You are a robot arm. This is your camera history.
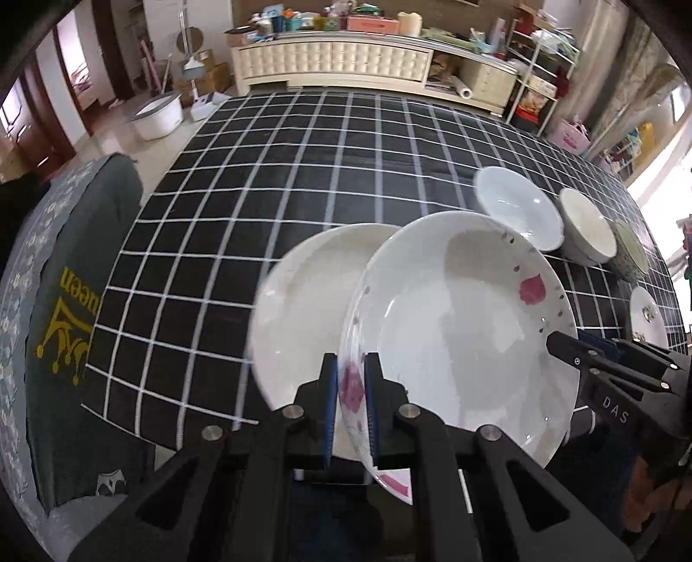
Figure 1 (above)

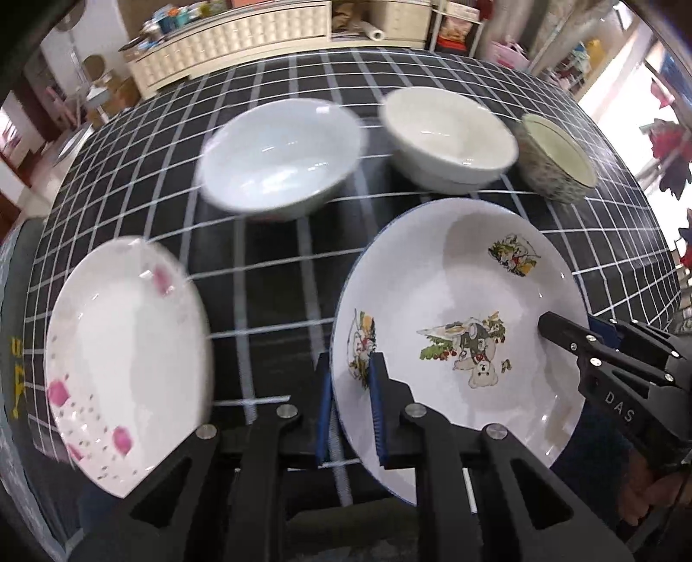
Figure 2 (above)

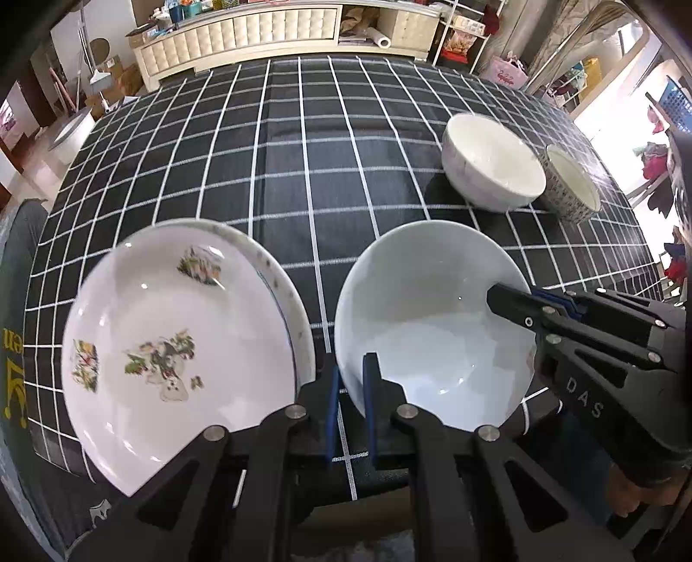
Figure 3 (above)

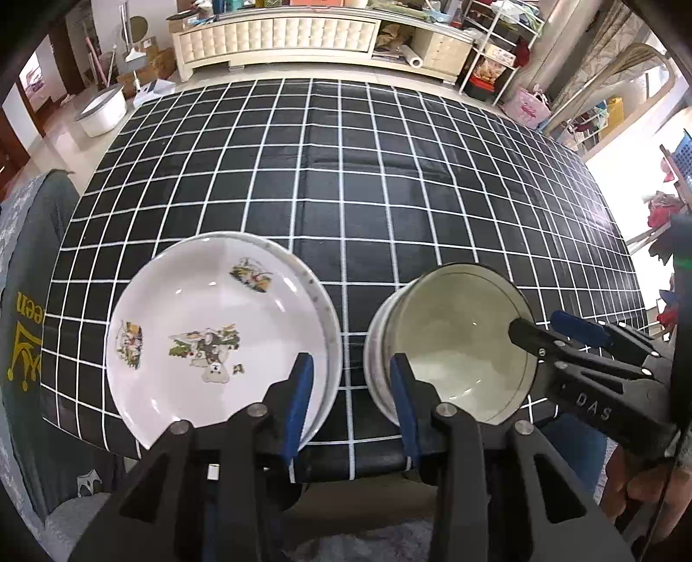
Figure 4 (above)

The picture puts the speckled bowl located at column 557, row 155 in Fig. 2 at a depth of 8.1 inches.
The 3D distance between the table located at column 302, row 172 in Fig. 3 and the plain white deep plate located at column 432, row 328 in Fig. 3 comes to 6.8 inches.
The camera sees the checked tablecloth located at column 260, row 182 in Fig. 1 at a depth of 10.9 inches.
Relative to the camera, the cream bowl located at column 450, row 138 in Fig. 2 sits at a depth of 8.1 inches.
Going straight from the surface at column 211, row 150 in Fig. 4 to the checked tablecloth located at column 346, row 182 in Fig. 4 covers 7.2 inches.
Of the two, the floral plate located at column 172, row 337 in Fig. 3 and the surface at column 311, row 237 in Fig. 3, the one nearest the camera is the floral plate located at column 172, row 337 in Fig. 3.
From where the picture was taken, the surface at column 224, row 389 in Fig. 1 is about 7.0 inches away.
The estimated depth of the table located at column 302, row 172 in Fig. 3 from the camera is 8.7 inches.
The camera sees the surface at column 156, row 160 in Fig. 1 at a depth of 37.0 inches.
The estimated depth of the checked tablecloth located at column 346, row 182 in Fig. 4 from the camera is 11.0 inches.
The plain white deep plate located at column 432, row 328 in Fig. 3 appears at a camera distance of 6.0 inches.
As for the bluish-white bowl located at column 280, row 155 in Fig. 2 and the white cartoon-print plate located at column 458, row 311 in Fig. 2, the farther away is the bluish-white bowl.
